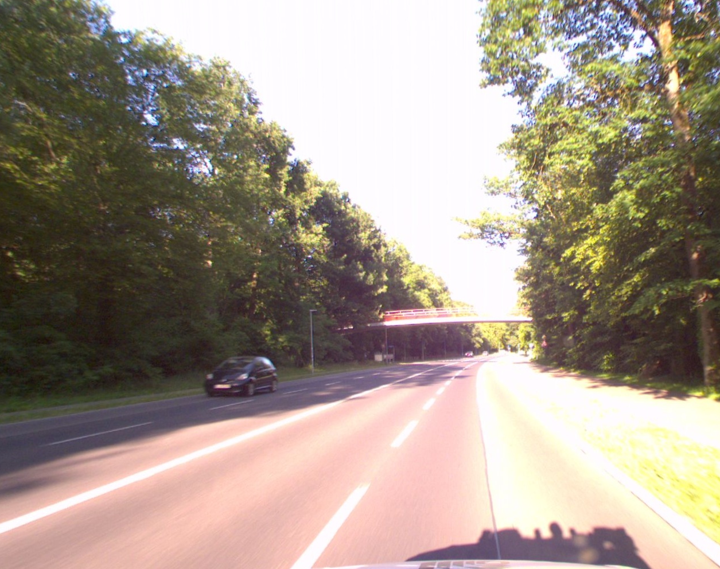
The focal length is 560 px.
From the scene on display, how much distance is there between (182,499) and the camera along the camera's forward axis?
19.9 feet

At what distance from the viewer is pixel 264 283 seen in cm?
5191

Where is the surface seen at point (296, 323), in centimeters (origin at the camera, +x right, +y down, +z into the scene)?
(-535, 367, 5236)

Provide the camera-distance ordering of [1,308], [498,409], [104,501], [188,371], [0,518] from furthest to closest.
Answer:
1. [188,371]
2. [1,308]
3. [498,409]
4. [104,501]
5. [0,518]

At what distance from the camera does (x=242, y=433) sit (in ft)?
34.9

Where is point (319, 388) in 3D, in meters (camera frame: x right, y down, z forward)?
(-1.54, 4.35, 23.76)

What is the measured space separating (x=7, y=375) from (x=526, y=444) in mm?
19580

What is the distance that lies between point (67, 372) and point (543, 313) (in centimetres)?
3240

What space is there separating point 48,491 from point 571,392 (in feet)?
45.3

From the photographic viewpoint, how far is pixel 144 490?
252 inches

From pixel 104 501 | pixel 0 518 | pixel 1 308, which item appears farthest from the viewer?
pixel 1 308

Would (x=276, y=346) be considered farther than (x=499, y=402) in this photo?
Yes

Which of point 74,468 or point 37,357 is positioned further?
point 37,357

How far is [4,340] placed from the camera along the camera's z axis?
74.8 ft

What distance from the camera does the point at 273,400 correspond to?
17.6 metres

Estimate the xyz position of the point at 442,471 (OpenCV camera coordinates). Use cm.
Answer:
(104, 227, 660)

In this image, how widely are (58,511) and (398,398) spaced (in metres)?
12.4

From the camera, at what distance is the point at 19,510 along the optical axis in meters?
5.88

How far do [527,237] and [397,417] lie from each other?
27.4 meters

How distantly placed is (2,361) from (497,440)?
19203 mm

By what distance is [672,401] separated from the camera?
530 inches

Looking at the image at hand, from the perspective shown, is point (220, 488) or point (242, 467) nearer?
point (220, 488)

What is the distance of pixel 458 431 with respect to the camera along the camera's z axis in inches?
396
